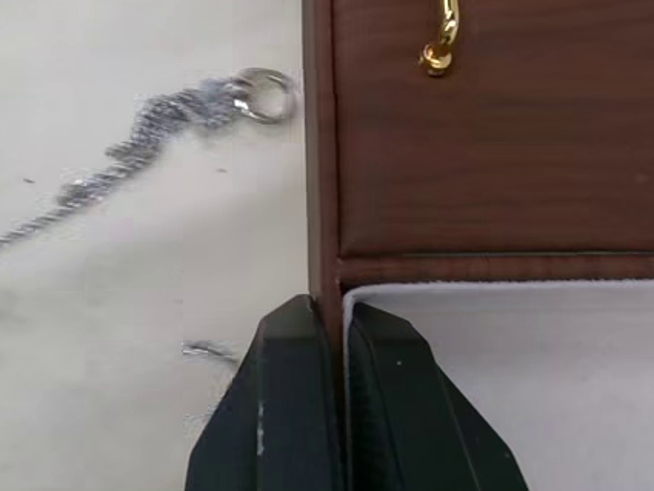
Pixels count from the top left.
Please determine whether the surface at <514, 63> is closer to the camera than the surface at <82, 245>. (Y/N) Y
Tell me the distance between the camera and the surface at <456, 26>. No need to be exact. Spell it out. ninety-seven millimetres
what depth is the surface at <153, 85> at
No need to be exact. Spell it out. one hundred eighty-six millimetres
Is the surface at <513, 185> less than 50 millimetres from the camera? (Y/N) N
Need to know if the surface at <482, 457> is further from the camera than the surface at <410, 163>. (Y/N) N
